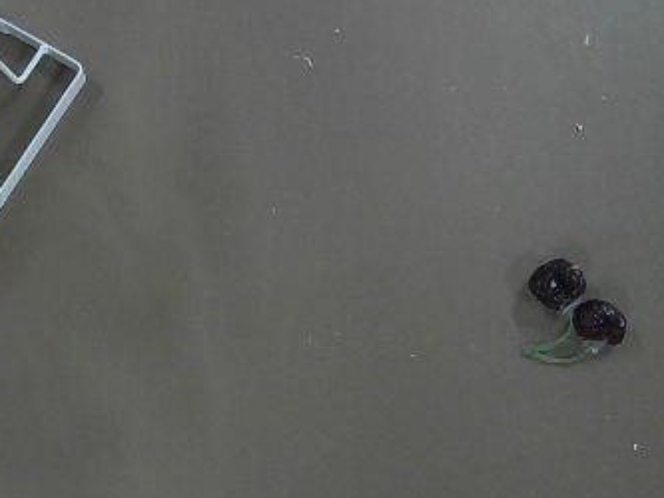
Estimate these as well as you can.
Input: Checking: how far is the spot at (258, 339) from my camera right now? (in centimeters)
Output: 49.7 cm
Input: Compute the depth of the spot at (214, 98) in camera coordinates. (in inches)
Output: 20.6 in
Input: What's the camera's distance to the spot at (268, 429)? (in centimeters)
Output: 48.9 cm
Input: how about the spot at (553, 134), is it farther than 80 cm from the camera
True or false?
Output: False
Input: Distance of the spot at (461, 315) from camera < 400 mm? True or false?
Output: False
